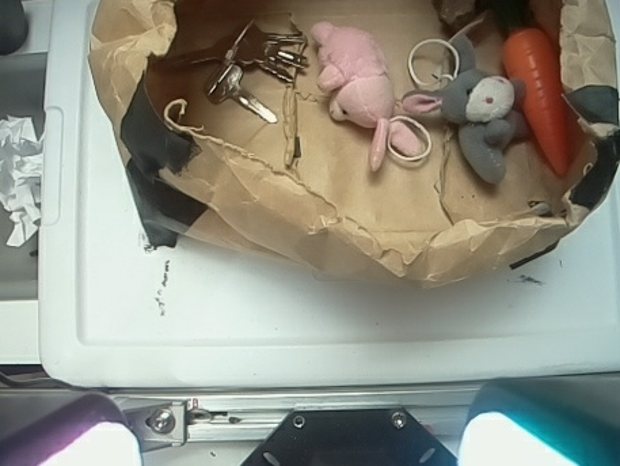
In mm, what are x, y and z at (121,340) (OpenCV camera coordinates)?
(-125, 71, 286)

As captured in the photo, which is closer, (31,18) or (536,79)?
(536,79)

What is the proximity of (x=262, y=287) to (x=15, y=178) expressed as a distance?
0.198 metres

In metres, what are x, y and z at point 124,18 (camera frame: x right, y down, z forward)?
(-0.085, -0.098, 0.201)

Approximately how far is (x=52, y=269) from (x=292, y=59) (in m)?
0.216

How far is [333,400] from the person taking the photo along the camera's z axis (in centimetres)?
28.5

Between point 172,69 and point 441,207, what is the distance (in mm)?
205

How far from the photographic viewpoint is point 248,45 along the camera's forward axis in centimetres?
30.7

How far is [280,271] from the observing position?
0.970 ft

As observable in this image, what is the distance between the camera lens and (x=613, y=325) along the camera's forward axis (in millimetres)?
295

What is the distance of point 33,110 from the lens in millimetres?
317

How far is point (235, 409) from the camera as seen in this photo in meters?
0.282

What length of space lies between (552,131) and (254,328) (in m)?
0.223

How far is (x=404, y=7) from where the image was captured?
1.060 feet

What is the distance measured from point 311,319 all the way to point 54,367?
17.5 cm

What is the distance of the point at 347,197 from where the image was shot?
11.84 inches

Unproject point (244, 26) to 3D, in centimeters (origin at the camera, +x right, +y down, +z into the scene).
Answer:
(-4.5, -14.2, 31.1)

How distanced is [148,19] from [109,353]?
0.669ft

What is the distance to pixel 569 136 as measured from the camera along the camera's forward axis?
273 millimetres
